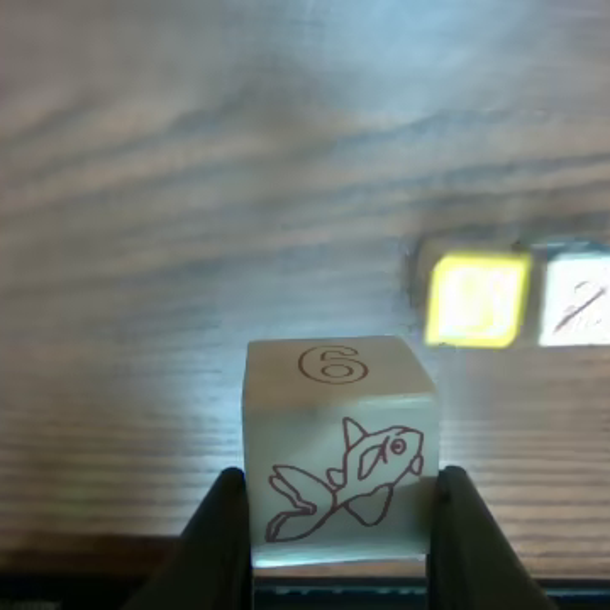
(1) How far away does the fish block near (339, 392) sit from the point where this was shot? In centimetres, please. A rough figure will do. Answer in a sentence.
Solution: That's 9 cm.
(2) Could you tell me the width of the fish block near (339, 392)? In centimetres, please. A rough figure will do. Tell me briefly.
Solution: Maybe 3 cm.
